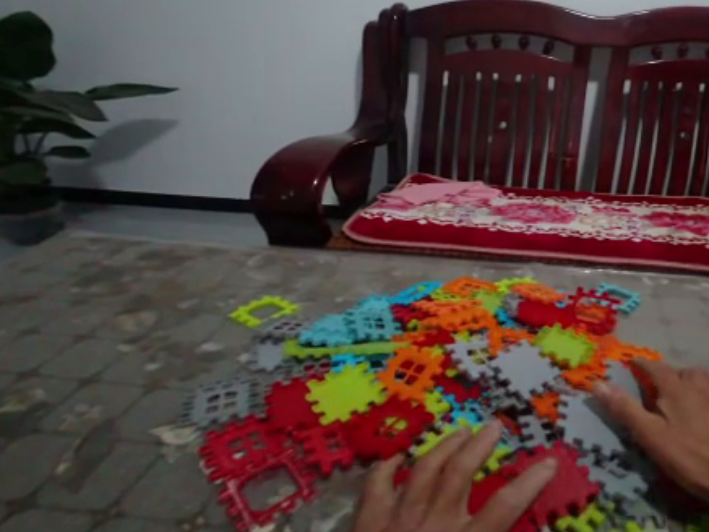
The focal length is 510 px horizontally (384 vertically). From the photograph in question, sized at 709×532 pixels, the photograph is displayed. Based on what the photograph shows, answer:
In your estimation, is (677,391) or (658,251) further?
(658,251)

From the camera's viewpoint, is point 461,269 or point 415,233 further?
point 415,233

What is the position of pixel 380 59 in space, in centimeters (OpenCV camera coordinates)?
(5.2, -70.3, 125.9)

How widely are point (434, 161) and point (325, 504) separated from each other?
44.62 inches

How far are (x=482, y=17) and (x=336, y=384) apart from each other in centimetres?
124.0

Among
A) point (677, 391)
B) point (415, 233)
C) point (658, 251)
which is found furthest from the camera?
point (415, 233)

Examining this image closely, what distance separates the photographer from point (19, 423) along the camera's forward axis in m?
0.538

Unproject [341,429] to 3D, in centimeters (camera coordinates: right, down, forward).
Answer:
(-0.2, 16.0, 44.9)

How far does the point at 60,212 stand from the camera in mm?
2076

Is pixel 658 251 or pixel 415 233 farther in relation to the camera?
pixel 415 233

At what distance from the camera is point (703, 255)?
0.831m

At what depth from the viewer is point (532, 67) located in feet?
3.944

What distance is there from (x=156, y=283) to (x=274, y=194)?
352mm

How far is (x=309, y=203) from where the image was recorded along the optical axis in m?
0.973

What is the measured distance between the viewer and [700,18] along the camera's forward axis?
3.230 ft

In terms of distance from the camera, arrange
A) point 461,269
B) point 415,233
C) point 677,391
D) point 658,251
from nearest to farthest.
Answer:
point 677,391 < point 461,269 < point 658,251 < point 415,233

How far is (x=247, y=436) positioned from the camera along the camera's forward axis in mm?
474

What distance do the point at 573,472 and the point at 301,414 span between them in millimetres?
211

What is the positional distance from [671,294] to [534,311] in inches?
7.65

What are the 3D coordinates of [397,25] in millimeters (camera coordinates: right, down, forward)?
(86, -785, 1173)

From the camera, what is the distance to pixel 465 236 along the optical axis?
0.972m

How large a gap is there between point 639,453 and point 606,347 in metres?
0.139

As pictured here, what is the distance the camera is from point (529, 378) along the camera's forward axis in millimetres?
431
